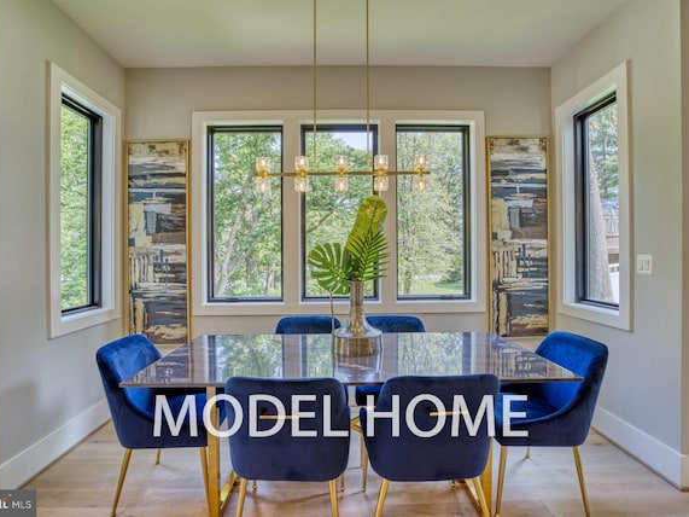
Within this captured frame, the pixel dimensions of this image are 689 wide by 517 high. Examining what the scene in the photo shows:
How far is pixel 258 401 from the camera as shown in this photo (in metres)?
1.51

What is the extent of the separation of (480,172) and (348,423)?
2.46 meters

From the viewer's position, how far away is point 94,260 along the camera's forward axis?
3077mm

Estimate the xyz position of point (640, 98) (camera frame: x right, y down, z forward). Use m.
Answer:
(1.75, -0.95, 2.48)

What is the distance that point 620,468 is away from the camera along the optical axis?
95.7 inches

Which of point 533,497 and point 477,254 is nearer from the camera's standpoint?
point 533,497

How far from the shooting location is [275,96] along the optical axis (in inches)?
131

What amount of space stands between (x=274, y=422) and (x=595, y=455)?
218 centimetres

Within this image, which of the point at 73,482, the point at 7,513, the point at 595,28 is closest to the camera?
the point at 7,513

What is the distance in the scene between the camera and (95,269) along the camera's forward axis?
308 centimetres

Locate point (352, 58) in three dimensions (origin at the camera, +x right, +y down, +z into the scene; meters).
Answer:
(0.06, -1.54, 3.21)

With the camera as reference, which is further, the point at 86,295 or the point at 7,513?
the point at 86,295

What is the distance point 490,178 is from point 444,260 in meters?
0.75

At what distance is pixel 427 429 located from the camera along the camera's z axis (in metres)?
1.55

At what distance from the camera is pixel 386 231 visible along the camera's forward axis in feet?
10.9

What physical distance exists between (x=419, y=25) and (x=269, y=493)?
9.78 feet

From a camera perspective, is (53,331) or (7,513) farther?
(53,331)

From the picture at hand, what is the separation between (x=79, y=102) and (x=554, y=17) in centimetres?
324

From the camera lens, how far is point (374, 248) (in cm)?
202

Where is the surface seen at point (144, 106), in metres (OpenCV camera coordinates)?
(-1.61, -1.22, 3.32)

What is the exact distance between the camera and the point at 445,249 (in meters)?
3.49

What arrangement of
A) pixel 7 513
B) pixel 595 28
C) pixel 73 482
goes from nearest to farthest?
pixel 7 513 < pixel 73 482 < pixel 595 28

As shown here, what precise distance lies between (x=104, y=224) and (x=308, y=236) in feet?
5.10
